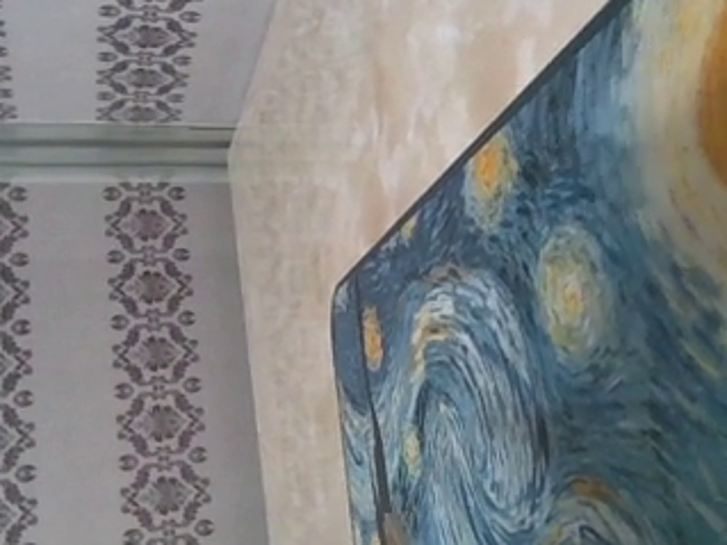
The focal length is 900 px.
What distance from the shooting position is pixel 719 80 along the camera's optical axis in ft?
0.222

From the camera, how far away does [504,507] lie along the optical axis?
11.3 centimetres

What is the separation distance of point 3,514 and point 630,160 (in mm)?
726

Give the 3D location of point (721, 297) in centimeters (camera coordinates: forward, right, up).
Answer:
(7.0, 2.9, -0.2)

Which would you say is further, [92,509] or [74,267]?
[74,267]

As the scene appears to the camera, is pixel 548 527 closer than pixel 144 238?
Yes

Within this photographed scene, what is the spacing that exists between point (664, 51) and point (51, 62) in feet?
2.285

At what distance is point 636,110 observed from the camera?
0.260 feet

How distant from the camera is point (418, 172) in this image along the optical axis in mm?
361

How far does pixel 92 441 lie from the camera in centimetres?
74.6

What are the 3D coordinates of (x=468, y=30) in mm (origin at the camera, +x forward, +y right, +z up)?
(309, 37, 84)

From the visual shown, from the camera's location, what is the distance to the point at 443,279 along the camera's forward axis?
0.419 feet

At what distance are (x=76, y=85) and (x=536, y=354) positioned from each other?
70.2cm

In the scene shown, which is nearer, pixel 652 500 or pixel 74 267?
pixel 652 500

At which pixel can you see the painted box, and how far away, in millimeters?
[689, 359], 75 millimeters

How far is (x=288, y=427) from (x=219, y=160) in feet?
1.036

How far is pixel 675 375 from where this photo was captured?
0.077 meters

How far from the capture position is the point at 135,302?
2.599 ft
